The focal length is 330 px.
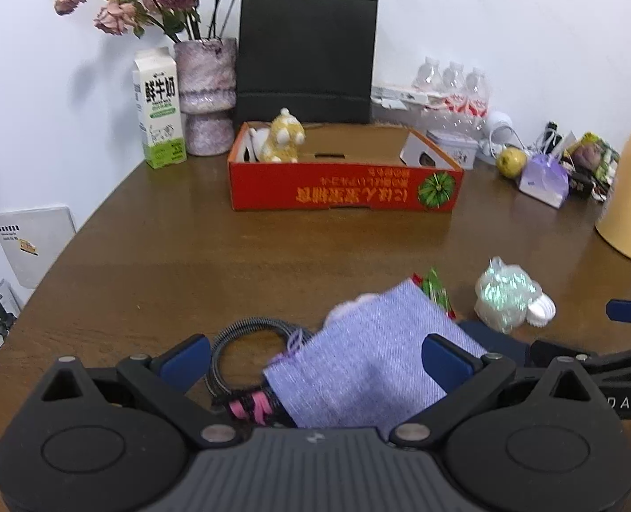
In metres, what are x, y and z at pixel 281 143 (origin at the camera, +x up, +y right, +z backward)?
(0.176, -0.053, -0.494)

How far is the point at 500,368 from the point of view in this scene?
0.084 meters

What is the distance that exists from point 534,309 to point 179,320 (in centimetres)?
34.8

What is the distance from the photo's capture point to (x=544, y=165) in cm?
52.3

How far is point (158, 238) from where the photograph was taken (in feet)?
1.255

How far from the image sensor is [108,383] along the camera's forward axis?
8.0 cm

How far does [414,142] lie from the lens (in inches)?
23.38

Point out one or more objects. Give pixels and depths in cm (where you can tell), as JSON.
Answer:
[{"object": "coiled black cable", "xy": [247, 336]}, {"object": "milk carton", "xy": [159, 108], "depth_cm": 51.8}, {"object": "red cardboard box", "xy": [345, 190], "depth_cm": 43.6}, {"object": "purple cloth pouch", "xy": [371, 359], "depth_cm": 20.7}, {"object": "clear crinkled bag", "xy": [507, 294]}, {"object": "yellow plush toy", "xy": [283, 142], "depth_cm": 49.4}]

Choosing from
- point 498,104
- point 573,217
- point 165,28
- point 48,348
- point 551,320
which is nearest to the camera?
point 48,348

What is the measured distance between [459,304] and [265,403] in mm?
216

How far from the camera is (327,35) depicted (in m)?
0.504

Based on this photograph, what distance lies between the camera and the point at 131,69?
0.590 meters

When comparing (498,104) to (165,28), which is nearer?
(165,28)

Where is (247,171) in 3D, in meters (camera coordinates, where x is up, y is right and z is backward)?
(0.107, -0.086, -0.405)

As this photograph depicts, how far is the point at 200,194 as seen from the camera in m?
0.483

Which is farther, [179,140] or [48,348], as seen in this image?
[179,140]

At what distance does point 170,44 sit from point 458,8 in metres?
0.655

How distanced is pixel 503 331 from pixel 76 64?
97.6 cm
